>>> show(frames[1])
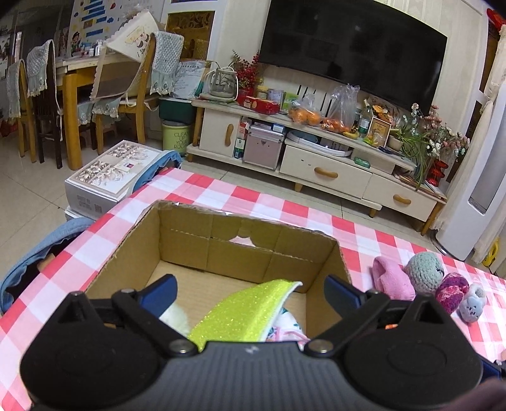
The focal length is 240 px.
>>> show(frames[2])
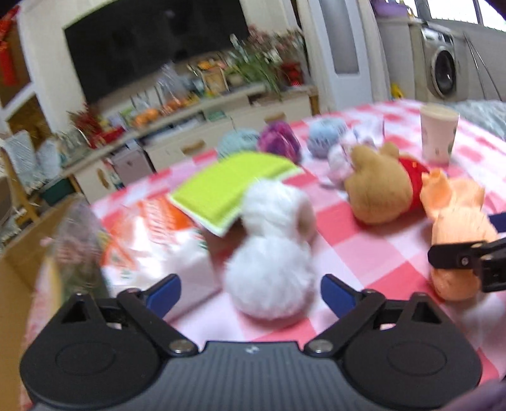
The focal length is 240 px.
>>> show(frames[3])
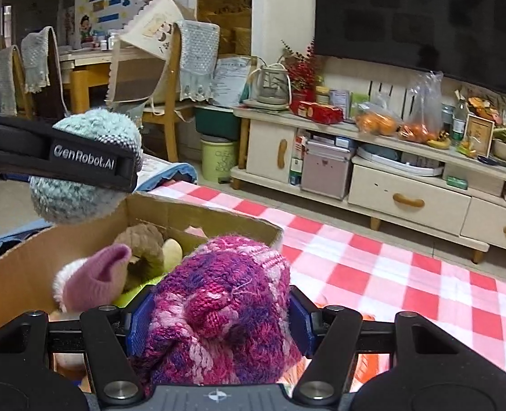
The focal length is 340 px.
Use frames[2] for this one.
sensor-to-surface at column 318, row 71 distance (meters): 1.22
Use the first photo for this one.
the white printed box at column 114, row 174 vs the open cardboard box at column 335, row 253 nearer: open cardboard box
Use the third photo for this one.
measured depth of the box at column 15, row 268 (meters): 0.26
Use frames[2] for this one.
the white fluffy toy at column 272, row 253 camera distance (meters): 0.16
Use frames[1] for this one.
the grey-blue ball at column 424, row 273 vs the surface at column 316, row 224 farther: surface at column 316, row 224
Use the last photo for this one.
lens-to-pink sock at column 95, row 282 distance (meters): 0.26
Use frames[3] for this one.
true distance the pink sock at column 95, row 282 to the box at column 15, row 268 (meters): 0.09
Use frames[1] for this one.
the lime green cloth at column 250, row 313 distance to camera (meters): 0.18
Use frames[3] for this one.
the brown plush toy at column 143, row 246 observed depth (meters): 0.34
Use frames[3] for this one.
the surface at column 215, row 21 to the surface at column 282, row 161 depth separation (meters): 0.27
